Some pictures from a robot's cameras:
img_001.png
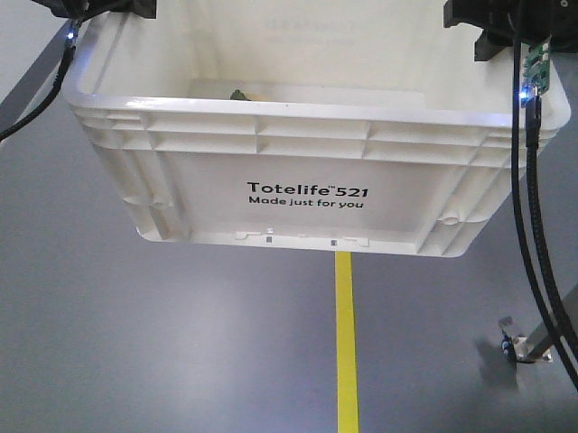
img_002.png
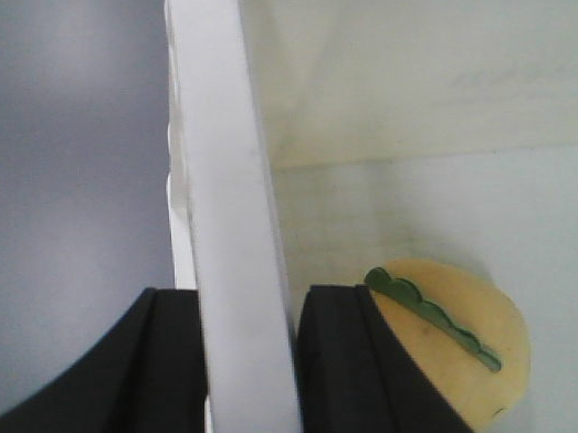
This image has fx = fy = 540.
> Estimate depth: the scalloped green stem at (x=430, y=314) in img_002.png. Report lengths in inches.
9.9
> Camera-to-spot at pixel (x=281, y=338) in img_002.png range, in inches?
3.3
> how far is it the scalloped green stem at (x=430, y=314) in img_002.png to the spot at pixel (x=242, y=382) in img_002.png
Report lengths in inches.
7.3
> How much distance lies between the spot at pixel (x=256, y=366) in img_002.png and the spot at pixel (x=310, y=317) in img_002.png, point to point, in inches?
0.7
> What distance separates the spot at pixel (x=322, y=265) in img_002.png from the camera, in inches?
13.0
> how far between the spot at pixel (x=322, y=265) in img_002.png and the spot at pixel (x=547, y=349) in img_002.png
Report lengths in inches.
5.4
